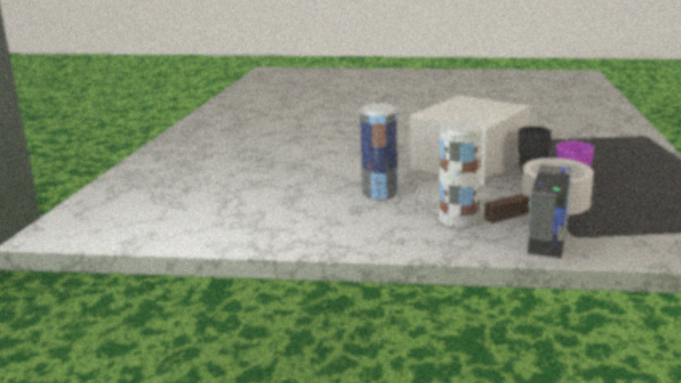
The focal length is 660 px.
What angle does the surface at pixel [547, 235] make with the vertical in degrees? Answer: 0 deg
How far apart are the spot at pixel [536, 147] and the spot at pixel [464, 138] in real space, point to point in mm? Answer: 218mm
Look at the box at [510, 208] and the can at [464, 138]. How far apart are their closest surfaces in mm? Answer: 8mm
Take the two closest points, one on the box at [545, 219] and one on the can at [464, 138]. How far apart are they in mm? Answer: 72mm
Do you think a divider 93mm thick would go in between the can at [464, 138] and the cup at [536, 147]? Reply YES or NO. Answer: YES
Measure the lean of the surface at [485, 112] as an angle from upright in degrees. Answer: 90 deg
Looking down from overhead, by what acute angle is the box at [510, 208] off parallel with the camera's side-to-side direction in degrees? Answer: 25 deg
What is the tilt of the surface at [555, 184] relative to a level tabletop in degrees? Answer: 0 deg
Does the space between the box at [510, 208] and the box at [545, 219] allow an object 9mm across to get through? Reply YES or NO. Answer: YES
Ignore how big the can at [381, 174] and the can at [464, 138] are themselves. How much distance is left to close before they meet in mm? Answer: 92mm
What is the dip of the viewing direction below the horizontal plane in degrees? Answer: 22 deg
